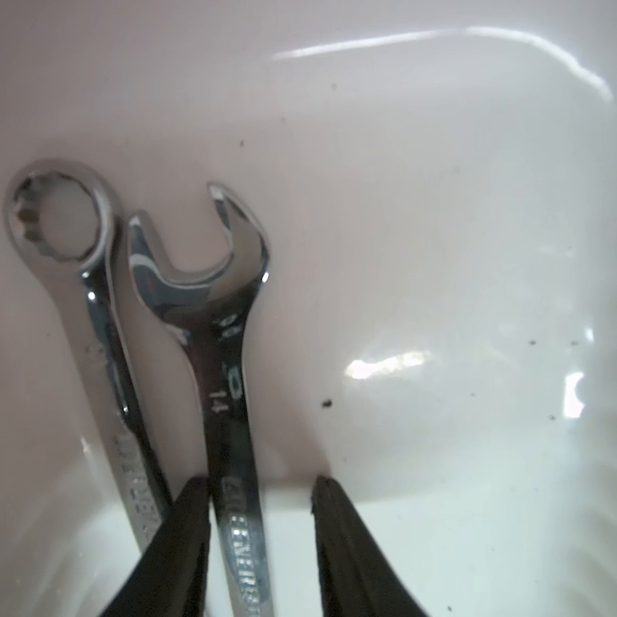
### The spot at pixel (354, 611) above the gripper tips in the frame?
no

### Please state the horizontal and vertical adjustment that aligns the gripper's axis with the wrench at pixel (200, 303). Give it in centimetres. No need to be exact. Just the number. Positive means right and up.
-1, +5

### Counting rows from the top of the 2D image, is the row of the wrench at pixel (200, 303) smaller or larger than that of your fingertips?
smaller

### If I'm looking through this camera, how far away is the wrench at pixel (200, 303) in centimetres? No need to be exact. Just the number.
8

